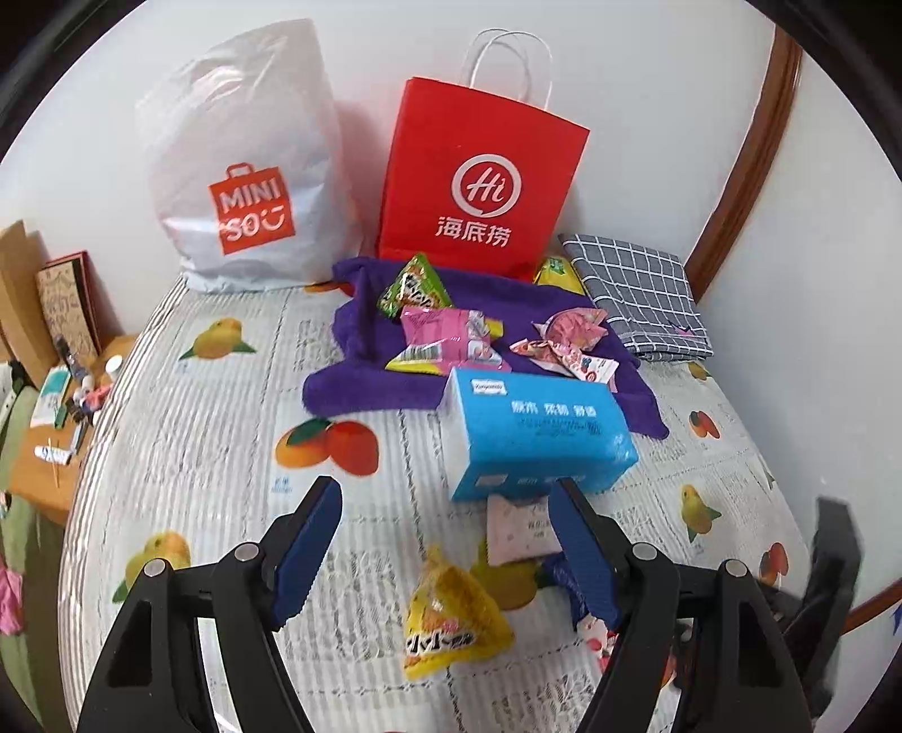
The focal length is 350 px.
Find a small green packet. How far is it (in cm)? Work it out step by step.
Pixel: (418, 286)
Endpoints: (381, 312), (438, 277)
Span in pixels = √((438 - 381)² + (312 - 277)²) = 67 px
Physical span ≈ 7.1 cm
Distance = focal length × physical span / span in pixels = 350 × 7.1 / 67 = 37.1 cm
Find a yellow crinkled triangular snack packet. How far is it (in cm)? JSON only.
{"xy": [455, 622], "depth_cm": 15.7}
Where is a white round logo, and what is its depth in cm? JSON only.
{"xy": [486, 179], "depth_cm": 35.2}
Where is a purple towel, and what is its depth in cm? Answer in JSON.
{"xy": [355, 385], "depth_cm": 27.0}
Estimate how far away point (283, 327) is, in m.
0.34
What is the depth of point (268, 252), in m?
0.33
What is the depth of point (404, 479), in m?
0.26
